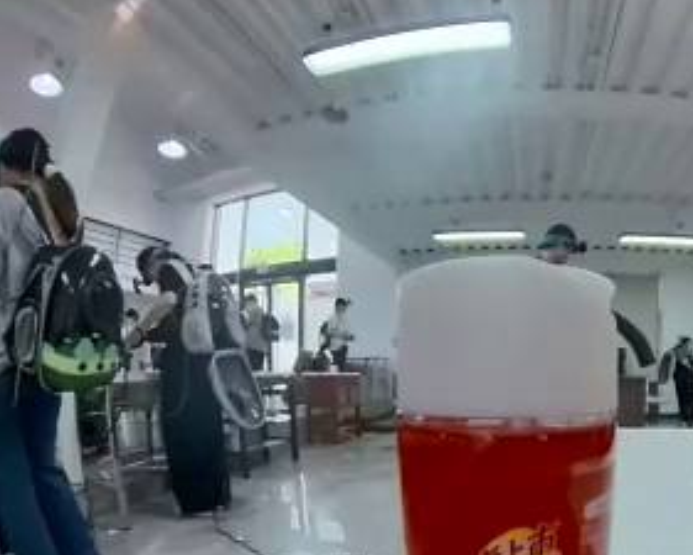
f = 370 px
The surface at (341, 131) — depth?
Estimated at 3.77 metres.
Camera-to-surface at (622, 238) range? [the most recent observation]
About 4.08 metres.
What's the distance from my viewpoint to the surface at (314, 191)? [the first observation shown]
The depth is 4.71 metres.
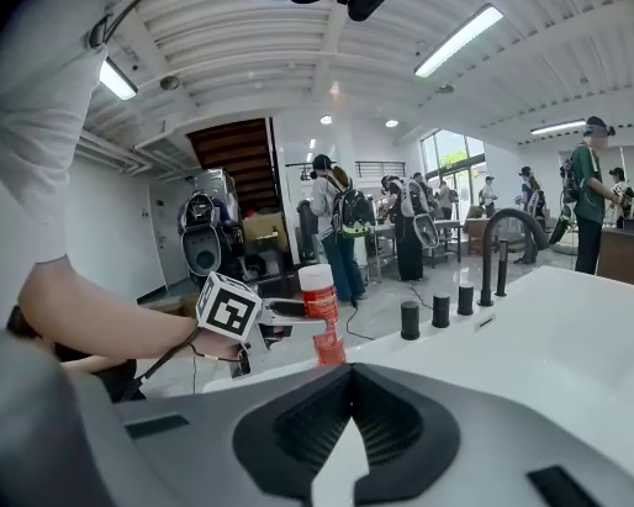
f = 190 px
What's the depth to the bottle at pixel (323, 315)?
Looks like 0.31 metres.
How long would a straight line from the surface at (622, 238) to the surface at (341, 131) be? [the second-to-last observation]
Just about 3.60 metres.
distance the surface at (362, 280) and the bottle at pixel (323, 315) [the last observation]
It comes to 1.91 metres.
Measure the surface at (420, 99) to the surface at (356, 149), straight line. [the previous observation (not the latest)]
That's roughly 1.00 metres.
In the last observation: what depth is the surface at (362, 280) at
Looks like 2.14 metres.
